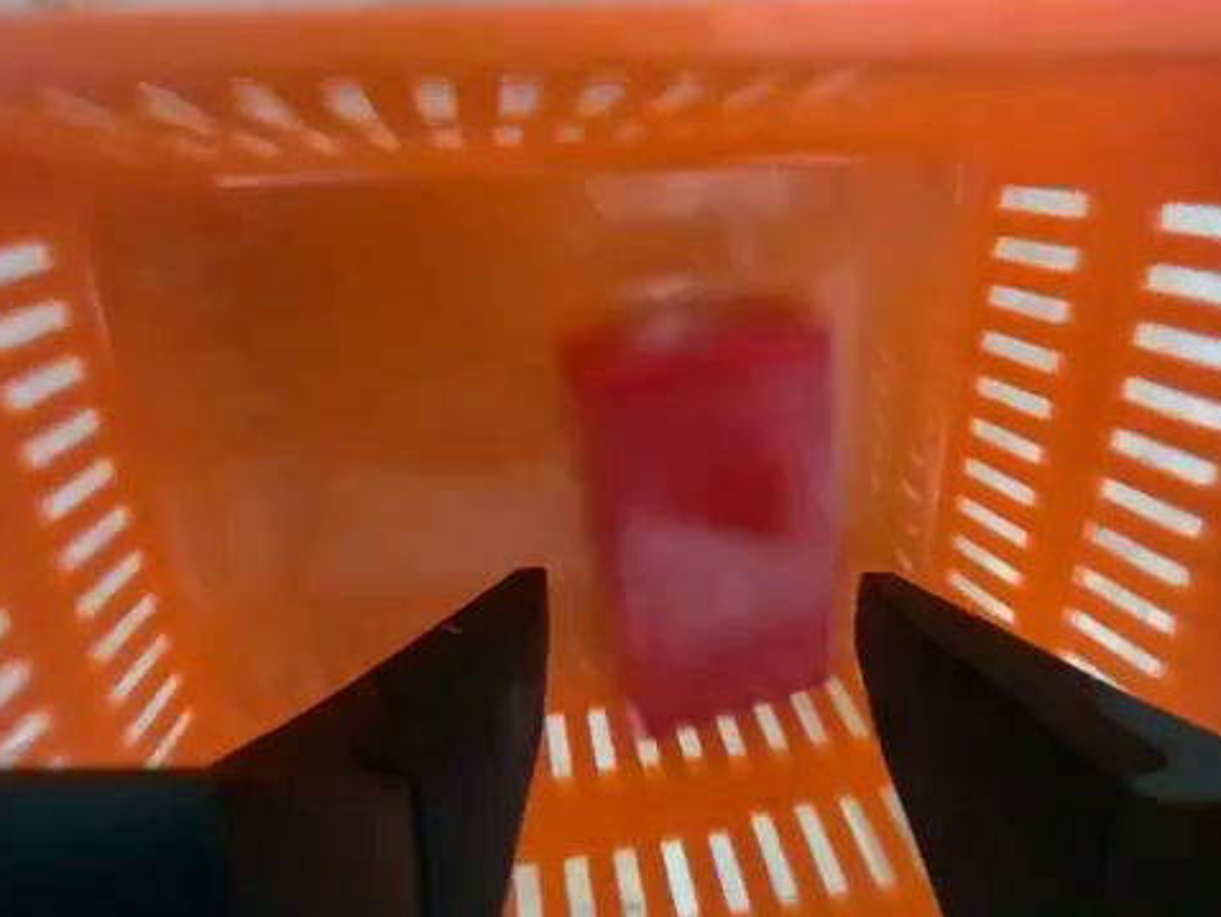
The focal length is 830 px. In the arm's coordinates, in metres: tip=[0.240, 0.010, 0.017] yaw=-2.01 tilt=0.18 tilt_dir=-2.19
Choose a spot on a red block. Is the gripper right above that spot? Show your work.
Red block: at (701, 486)
Where the gripper would land: (675, 542)
Offset right in the image ≈ 0.004 m
Offset up in the image ≈ 0.010 m
Image right, in the arm's axes = (cos(yaw), sin(yaw)) = (cos(-2.01), sin(-2.01)) = (-0.425, -0.905)
Image up, in the arm's axes = (-sin(yaw), cos(yaw)) = (0.905, -0.425)
Move = offset right × image right + offset up × image up = 0.004 × (-0.425, -0.905) + 0.010 × (0.905, -0.425) = (0.007, -0.008) m
Target = tip + move = (0.240, 0.010) + (0.007, -0.008) = (0.247, 0.002) m
Length of the move = √(0.007² + (-0.008)²) = 0.011 m
Lined up (within 0.02 m)? 0.011 < 0.02, so yes
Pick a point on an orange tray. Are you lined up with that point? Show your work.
Orange tray: at (113, 384)
Where the gripper would land: (675, 542)
Offset right in the image ≈ -0.076 m
Offset up in the image ≈ 0.026 m
Image right, in the arm's axes = (cos(yaw), sin(yaw)) = (cos(-2.01), sin(-2.01)) = (-0.425, -0.905)
Image up, in the arm's axes = (-sin(yaw), cos(yaw)) = (0.905, -0.425)
Move = offset right × image right + offset up × image up = -0.076 × (-0.425, -0.905) + 0.026 × (0.905, -0.425) = (0.056, 0.058) m
Target = tip + move = (0.240, 0.010) + (0.056, 0.058) = (0.296, 0.068) m
Length of the move = √(0.056² + 0.058²) = 0.081 m
Lined up (within 0.02 m)? 0.081 ≥ 0.02, so no
